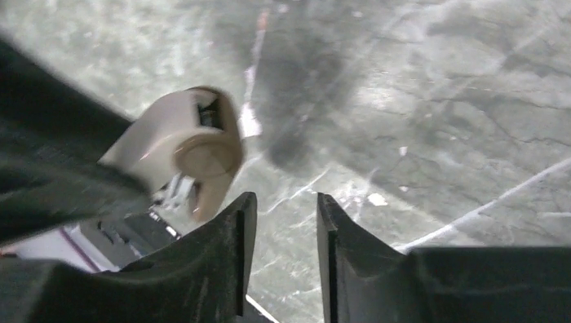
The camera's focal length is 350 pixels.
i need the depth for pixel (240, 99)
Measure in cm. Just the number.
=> 19.3
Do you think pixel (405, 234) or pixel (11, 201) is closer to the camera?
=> pixel (11, 201)
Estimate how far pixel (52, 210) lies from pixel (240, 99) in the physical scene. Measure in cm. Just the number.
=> 10.2
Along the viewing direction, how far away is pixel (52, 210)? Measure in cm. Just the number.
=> 12.1
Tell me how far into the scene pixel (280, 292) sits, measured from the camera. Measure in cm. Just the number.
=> 23.7
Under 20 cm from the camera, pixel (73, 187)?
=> yes
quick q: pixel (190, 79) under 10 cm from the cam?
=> no
